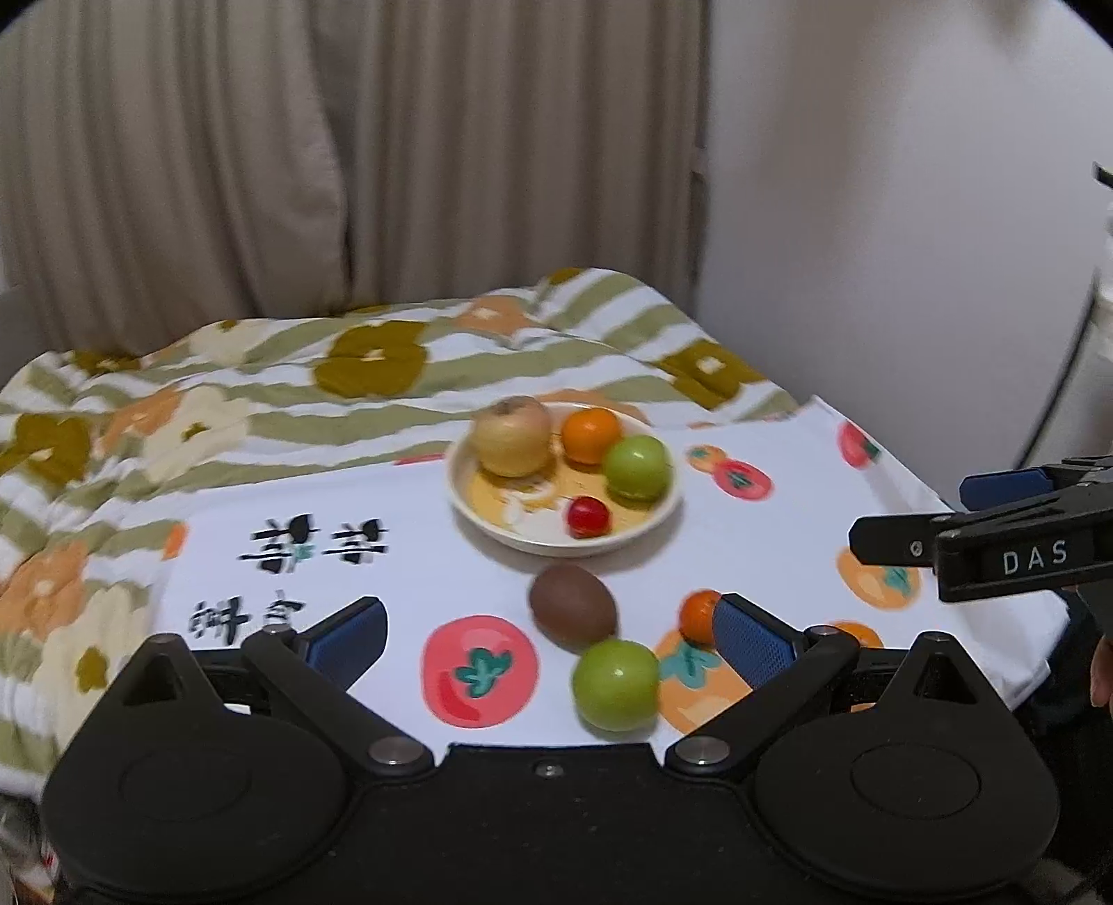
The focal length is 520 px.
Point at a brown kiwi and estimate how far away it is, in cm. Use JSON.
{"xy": [572, 612], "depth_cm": 31.8}
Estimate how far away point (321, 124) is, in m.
0.908
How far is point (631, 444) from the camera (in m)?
0.422
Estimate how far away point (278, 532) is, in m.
0.404
